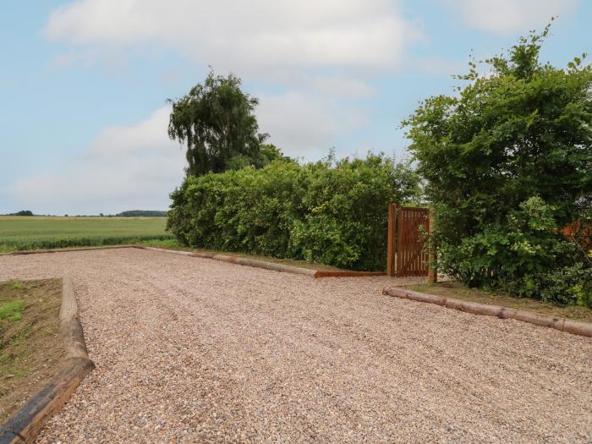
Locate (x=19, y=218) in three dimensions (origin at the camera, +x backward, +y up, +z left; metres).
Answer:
(-47.72, 0.35, 29.03)

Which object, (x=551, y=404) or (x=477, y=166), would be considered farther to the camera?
(x=477, y=166)

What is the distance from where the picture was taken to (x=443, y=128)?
791cm

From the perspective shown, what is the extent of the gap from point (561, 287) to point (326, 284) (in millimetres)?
4003

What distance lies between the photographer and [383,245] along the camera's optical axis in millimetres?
10773

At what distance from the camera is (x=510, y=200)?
24.1ft

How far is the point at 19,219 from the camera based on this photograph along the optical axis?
46.4 metres

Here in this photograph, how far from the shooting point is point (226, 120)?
30.9 meters

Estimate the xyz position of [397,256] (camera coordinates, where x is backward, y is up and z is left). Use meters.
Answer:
(-10.42, -0.79, -2.31)

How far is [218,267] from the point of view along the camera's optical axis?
11.5 m

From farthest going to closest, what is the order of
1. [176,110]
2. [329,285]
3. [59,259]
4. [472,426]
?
[176,110]
[59,259]
[329,285]
[472,426]

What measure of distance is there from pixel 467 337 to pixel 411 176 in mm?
5563

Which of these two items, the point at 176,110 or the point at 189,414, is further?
the point at 176,110

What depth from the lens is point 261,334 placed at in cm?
519

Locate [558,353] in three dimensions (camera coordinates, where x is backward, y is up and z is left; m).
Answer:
(-4.91, -1.42, -2.83)

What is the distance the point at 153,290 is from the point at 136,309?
1562mm

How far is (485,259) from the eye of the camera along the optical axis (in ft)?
24.1

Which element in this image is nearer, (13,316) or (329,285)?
(13,316)

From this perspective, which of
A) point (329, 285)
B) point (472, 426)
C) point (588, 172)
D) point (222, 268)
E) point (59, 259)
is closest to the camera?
point (472, 426)

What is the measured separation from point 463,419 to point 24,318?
636cm

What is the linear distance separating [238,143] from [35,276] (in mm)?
21991

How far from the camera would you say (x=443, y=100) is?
25.5 ft

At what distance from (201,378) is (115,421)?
81 cm
